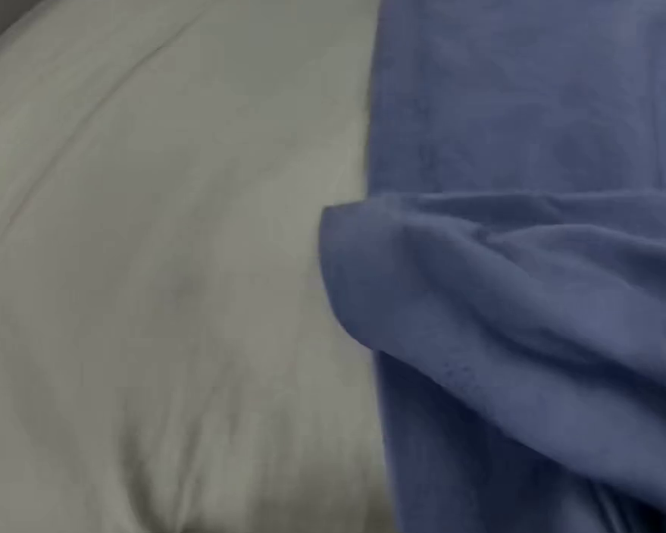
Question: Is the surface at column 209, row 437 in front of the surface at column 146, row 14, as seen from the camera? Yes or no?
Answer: Yes

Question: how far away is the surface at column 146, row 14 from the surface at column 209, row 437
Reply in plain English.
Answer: 322 mm or so.

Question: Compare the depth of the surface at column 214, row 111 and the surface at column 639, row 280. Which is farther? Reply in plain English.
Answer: Farther: the surface at column 214, row 111

